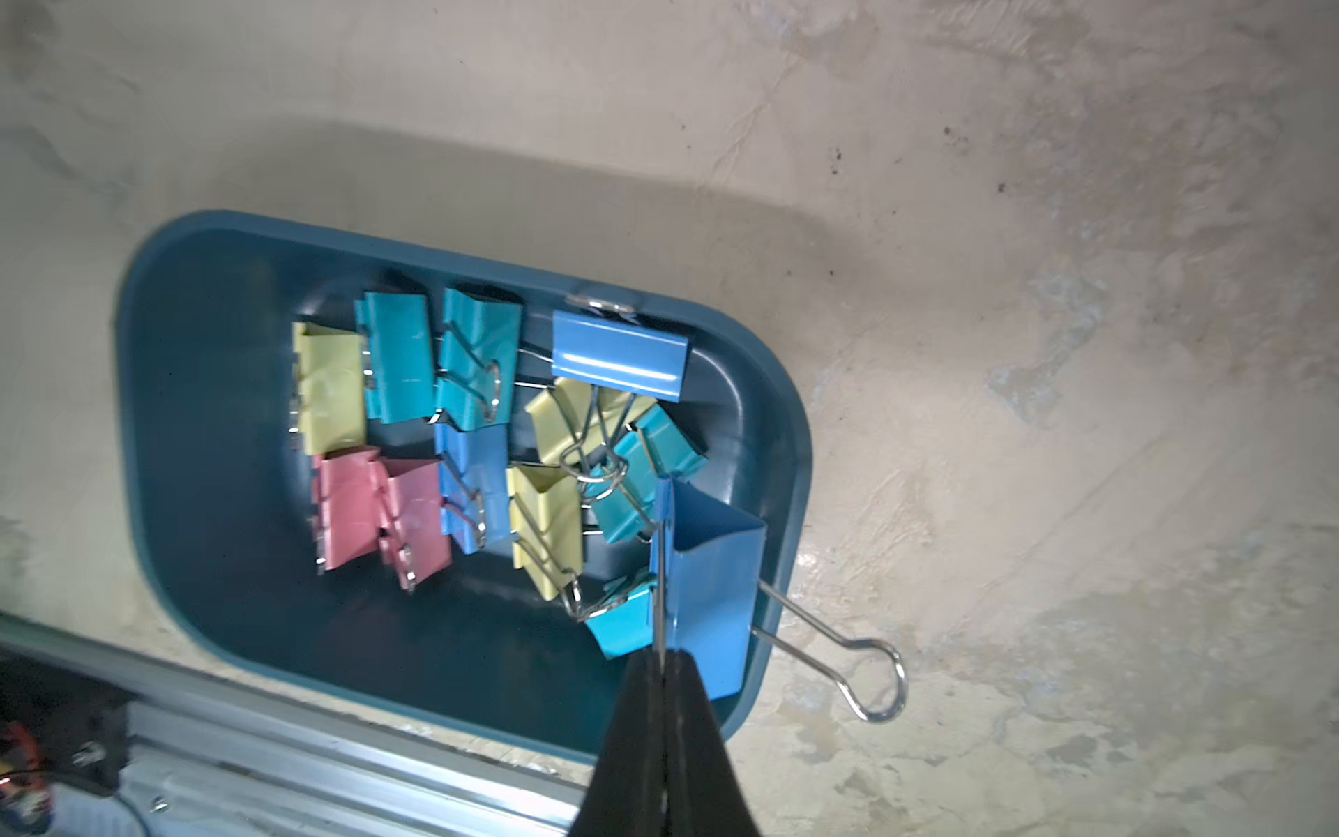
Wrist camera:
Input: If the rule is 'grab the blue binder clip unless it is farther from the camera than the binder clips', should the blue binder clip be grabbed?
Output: yes
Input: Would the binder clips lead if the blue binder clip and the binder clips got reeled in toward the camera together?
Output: no
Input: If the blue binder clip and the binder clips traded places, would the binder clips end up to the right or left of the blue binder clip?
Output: right
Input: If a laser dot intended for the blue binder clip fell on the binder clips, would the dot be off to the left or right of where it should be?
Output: left
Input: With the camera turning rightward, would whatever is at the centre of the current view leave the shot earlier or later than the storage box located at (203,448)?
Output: later
